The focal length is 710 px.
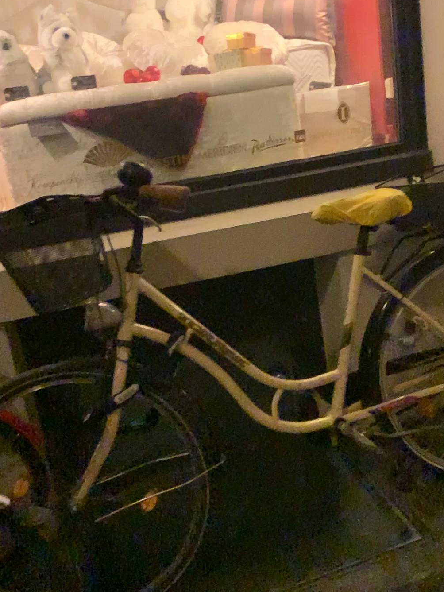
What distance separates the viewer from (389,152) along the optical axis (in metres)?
2.39

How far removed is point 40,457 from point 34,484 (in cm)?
19

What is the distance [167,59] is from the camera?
7.33 ft

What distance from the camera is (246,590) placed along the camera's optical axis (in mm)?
1875

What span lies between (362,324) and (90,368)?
74 cm

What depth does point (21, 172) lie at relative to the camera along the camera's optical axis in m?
2.16

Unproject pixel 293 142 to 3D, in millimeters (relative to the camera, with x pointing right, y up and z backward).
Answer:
(245, 530, -2410)

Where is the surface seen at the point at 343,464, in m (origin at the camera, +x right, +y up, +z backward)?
(0.38, -0.53, -2.24)

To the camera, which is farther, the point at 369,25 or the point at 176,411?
the point at 369,25

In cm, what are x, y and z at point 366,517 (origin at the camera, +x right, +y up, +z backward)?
(42, -64, -206)

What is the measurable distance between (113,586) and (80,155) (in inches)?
50.6

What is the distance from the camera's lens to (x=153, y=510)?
1916mm

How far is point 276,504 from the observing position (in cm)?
216

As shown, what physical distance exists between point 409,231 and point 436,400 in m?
0.50

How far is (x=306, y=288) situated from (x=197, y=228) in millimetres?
498

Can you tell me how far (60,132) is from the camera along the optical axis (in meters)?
2.17

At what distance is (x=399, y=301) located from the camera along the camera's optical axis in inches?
75.7

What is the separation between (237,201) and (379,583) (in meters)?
1.17

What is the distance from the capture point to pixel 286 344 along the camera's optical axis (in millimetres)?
2476

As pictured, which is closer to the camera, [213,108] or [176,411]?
[176,411]
